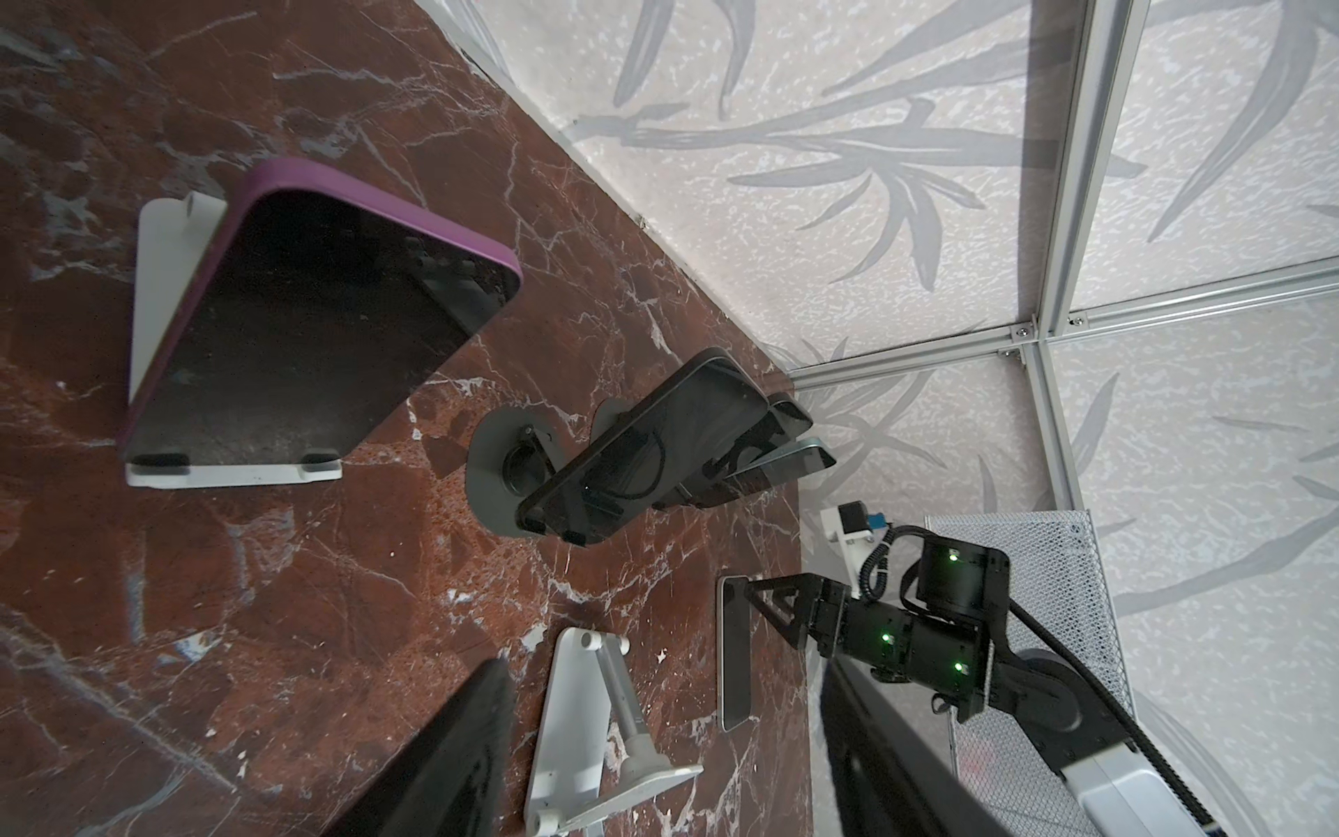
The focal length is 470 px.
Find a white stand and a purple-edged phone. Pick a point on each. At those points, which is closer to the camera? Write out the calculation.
White stand: at (588, 678), depth: about 34.7 cm
Purple-edged phone: at (341, 289), depth: about 12.8 cm
Compare the depths: 12.8 < 34.7
Answer: purple-edged phone
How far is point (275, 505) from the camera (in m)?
0.212
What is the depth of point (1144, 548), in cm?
60.7
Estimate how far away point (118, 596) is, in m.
0.170
